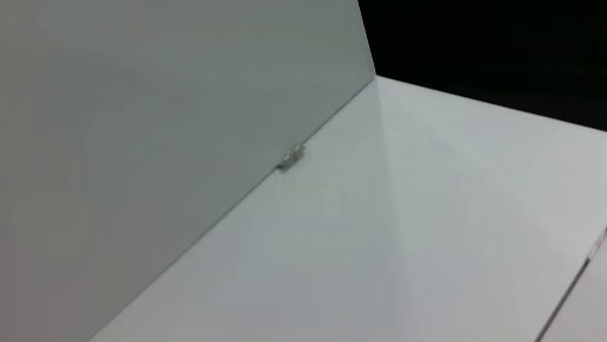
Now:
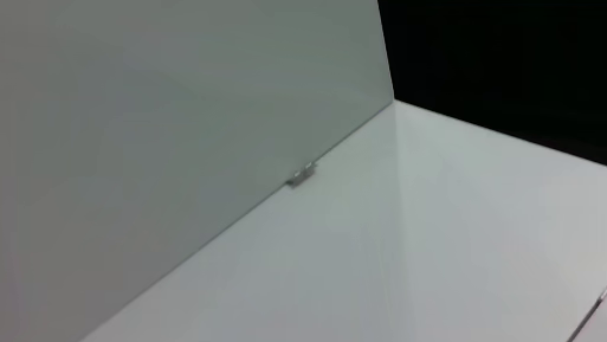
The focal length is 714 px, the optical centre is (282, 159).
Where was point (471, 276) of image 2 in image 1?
[464, 246]
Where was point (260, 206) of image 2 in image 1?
[253, 192]
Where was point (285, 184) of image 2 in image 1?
[276, 168]
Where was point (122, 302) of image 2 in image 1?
[126, 297]
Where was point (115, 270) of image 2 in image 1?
[117, 267]
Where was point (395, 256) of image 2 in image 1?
[389, 232]
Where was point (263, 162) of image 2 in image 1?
[253, 149]
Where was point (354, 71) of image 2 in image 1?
[335, 52]
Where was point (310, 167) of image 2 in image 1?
[299, 149]
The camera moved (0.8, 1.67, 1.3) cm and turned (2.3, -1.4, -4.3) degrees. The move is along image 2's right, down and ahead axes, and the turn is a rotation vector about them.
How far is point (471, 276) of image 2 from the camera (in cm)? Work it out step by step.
In image 1: (464, 246)
Lens distortion: small
Without the rotation = (464, 246) rotated by (-2.3, 1.4, 4.3) degrees = (476, 290)
Parallax in y = 290 - 276 = 14 px
Pixels from centre = 290 - 159 = 131 px
Depth = (focal length * move down - pixels from centre * move ahead) / parallax = (714 * 1.67 - 131 * 1.3) / 14 = (1192.38 - 170.3) / 14 = 1022.08 / 14 = 73.0 cm
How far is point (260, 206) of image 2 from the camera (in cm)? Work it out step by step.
In image 1: (253, 192)
Lens distortion: small
Without the rotation = (253, 192) rotated by (-2.3, 1.4, 4.3) degrees = (267, 219)
Parallax in y = 219 - 206 = 13 px
Pixels from centre = 219 - 159 = 60 px
Depth = (focal length * move down - pixels from centre * move ahead) / parallax = (714 * 1.67 - 60 * 1.3) / 13 = (1192.38 - 78) / 13 = 1114.38 / 13 = 85.7 cm
